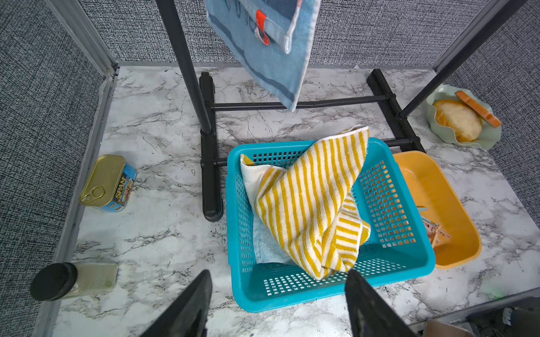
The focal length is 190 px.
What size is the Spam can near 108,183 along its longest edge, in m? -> about 0.10 meters
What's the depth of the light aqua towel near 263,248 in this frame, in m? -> about 0.36 meters
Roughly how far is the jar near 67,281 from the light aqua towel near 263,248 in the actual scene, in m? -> about 0.27 meters
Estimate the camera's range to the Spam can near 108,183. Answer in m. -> about 0.35 meters
